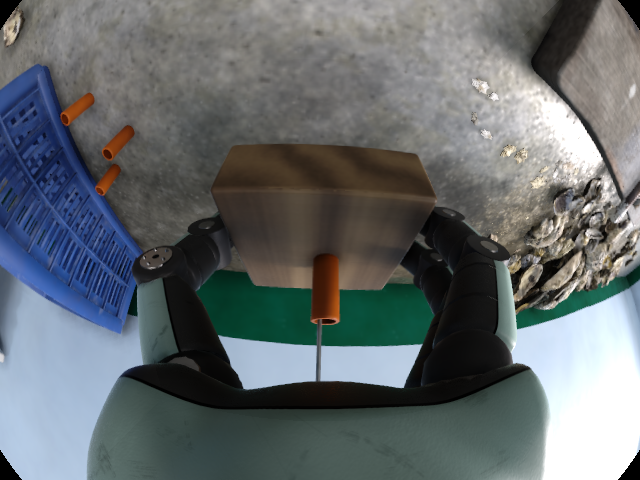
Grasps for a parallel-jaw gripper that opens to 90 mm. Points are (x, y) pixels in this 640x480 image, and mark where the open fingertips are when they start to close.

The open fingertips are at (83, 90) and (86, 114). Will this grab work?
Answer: Yes

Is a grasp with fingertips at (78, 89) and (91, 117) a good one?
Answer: Yes

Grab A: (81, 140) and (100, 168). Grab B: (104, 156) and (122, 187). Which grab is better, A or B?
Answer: B

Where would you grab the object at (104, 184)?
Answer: [[104, 160], [120, 183]]

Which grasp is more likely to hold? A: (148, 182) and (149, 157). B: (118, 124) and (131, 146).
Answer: B

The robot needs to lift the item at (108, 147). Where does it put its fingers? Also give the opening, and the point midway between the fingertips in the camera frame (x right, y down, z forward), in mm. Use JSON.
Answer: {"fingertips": [[114, 123], [135, 148]], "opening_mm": 38, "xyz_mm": [-198, -105, 157]}

